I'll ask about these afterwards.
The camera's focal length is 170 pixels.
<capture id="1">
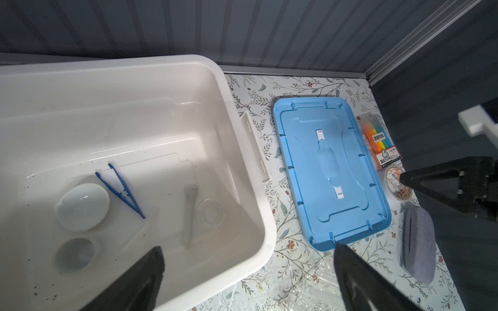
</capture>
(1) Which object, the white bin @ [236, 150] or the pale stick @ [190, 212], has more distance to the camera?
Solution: the pale stick
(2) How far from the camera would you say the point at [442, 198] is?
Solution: 22.2 cm
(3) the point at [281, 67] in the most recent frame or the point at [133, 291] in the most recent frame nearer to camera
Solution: the point at [133, 291] in the most recent frame
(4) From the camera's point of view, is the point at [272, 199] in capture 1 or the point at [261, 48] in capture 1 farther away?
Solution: the point at [261, 48] in capture 1
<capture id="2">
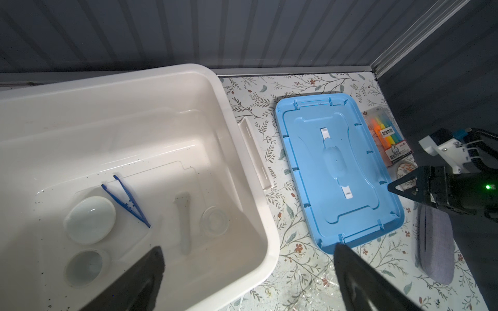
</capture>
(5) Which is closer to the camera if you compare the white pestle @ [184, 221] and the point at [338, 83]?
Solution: the white pestle @ [184, 221]
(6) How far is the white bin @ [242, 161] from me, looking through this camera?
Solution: 19.1 cm
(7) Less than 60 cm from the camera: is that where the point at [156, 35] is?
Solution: yes
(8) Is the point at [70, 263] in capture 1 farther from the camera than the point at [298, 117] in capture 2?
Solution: no
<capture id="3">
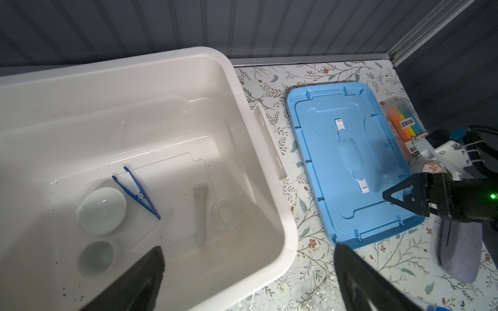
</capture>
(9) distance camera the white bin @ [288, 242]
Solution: 15.8 cm
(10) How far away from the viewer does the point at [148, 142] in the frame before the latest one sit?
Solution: 29.4 cm
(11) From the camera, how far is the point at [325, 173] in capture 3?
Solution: 37.1 cm
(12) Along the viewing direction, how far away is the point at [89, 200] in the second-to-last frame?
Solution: 27.4 cm
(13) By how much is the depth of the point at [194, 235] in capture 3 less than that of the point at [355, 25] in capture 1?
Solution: 13.9 cm
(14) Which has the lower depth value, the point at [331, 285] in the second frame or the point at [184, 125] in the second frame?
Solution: the point at [184, 125] in the second frame
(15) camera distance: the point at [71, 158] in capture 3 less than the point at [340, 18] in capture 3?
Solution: yes
